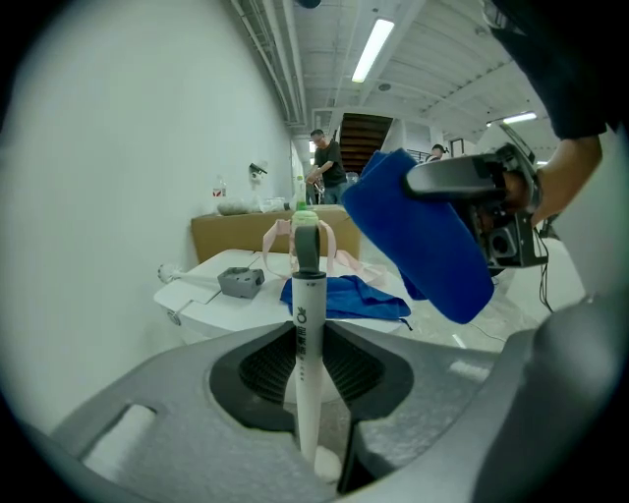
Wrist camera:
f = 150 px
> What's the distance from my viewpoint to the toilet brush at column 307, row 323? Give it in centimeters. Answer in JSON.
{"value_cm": 10}
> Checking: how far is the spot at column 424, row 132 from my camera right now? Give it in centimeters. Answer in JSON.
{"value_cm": 259}
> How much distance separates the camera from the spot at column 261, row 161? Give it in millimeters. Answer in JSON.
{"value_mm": 1361}
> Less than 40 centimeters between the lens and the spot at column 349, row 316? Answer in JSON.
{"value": true}
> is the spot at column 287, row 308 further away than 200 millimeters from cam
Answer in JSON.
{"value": true}
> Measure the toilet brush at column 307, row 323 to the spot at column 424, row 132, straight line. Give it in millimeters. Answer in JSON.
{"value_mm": 4826}
